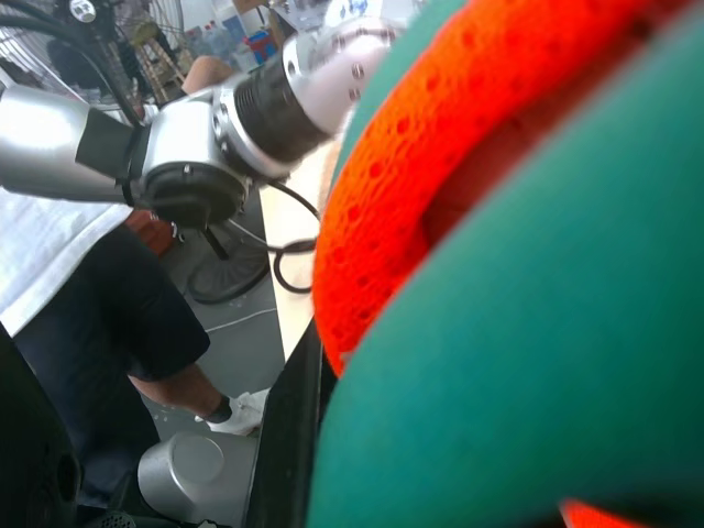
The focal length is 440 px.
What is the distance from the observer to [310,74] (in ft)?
0.696

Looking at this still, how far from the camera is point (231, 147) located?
0.810 ft

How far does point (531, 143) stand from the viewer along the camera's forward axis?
0.061 m

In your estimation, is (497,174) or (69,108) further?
(69,108)

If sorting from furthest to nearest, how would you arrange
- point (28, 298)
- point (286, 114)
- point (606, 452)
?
point (28, 298) > point (286, 114) > point (606, 452)

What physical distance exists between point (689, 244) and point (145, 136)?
0.274 m

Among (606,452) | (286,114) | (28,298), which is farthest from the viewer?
(28,298)

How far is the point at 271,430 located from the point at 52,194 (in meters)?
0.272

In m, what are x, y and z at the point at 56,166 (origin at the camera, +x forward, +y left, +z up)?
(0.252, 0.170, 0.057)

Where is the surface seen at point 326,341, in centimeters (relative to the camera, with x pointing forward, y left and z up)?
(6.8, 0.3, -1.2)

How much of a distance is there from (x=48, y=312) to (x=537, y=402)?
0.715 meters

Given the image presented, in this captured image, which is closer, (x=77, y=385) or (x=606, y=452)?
(x=606, y=452)

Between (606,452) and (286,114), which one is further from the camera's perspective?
(286,114)

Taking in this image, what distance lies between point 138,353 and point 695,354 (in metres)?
0.870

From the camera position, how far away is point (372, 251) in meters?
0.064

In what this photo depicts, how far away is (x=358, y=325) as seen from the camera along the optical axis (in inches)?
2.60

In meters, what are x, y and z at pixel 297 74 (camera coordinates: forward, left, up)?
(0.215, 0.024, 0.094)

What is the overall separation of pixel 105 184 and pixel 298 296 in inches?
6.44

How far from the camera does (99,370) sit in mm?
672

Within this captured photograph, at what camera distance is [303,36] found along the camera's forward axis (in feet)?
0.712

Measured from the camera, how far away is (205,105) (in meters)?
0.252

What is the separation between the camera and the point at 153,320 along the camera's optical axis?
2.558 ft

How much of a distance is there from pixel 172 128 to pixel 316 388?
0.749 ft
